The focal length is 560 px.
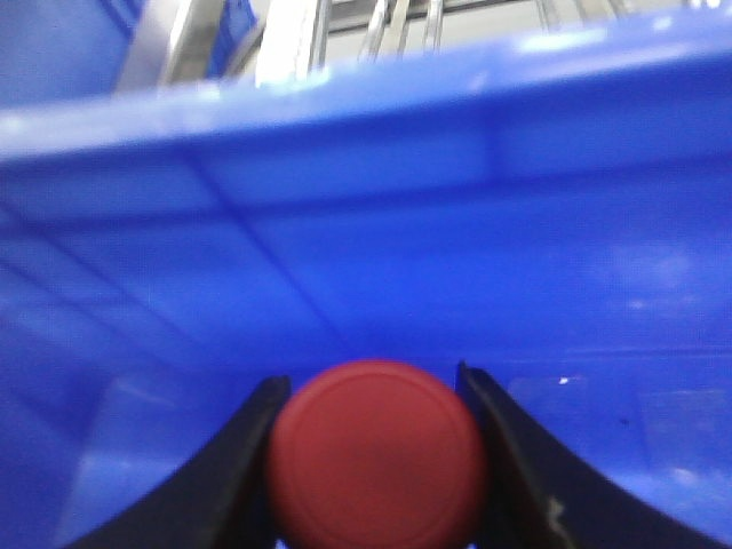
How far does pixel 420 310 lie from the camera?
20.5cm

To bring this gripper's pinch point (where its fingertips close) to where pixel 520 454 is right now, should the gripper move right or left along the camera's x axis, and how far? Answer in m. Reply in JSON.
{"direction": "right", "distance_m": 0.020}

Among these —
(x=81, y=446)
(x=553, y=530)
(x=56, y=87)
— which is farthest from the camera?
(x=56, y=87)

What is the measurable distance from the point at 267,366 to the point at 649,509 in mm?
216

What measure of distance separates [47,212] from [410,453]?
13.5 centimetres

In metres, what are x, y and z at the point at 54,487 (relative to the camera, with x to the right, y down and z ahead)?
(-0.137, 0.101, 0.253)

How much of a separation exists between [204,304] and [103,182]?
0.235 ft

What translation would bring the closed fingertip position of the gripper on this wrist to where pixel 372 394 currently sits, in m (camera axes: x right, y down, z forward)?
(-0.001, -0.011, -0.026)

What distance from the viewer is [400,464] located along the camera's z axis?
0.083 meters

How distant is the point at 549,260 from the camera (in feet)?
0.560

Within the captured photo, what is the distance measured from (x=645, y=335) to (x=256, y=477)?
0.591 ft

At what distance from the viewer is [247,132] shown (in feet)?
0.428

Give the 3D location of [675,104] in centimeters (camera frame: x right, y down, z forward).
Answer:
(6.5, -3.2, 11.8)

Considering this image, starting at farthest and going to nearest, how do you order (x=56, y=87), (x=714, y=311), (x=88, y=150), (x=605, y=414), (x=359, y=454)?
(x=56, y=87) > (x=605, y=414) > (x=714, y=311) > (x=88, y=150) > (x=359, y=454)

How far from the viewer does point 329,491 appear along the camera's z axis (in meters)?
0.080

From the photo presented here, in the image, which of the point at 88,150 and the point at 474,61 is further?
the point at 88,150

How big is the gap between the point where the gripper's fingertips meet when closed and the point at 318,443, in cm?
3.3

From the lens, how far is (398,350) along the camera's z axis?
24.0cm

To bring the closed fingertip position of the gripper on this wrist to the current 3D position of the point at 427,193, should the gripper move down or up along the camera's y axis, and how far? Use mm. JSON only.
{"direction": "up", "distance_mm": 50}

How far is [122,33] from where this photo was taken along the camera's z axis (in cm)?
42.9

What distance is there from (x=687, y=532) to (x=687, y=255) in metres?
0.123

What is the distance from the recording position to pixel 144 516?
0.225 feet

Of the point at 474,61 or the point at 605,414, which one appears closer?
the point at 474,61

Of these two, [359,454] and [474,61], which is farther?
[474,61]

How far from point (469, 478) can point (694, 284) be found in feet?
0.442

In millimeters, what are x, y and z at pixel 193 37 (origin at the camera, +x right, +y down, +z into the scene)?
(-127, -170, 429)

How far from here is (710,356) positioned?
225mm
